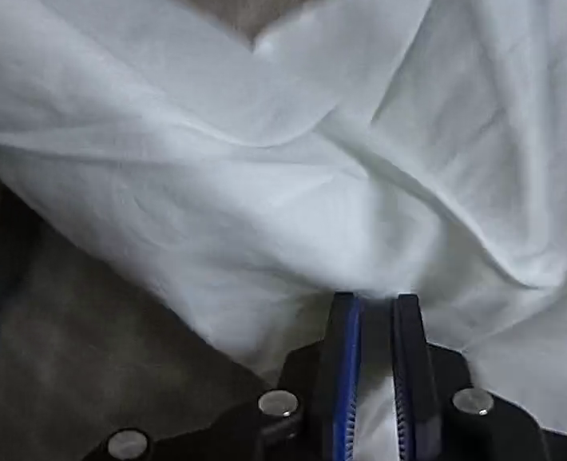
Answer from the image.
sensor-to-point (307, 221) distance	132 mm
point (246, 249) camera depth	133 mm
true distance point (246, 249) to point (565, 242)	98 mm
